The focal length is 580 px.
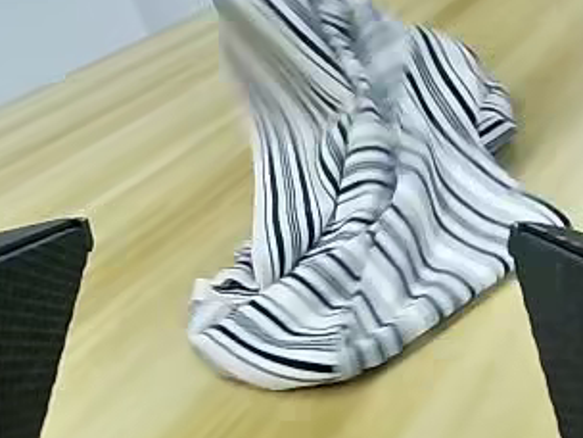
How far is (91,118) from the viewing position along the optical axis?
0.636 m

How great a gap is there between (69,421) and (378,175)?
158 millimetres

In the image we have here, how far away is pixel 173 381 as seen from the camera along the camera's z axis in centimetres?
23.4

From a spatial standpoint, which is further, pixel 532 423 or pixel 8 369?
pixel 532 423

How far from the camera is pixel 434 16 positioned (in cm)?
56.9

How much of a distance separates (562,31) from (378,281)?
314 millimetres

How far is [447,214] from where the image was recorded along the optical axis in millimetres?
244

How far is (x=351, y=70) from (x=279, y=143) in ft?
0.155

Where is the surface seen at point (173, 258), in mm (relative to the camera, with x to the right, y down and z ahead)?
(-64, 21, 319)

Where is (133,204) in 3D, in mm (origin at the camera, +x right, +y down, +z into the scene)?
(-107, -10, 399)

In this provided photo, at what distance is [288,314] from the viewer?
229 millimetres

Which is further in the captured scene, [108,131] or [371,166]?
[108,131]

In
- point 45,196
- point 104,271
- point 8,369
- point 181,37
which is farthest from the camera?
point 181,37

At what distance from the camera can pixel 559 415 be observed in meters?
0.082

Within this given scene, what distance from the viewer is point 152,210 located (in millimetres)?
381

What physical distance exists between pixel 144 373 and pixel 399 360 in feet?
0.352

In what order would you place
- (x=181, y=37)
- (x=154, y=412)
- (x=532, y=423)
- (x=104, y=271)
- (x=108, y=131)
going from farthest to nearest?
1. (x=181, y=37)
2. (x=108, y=131)
3. (x=104, y=271)
4. (x=154, y=412)
5. (x=532, y=423)

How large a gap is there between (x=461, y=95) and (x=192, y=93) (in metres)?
0.379

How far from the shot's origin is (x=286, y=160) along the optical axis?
26.4 centimetres

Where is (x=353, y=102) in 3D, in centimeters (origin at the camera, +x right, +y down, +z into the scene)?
(2.8, -5.3, 26.0)

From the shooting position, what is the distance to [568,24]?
435mm
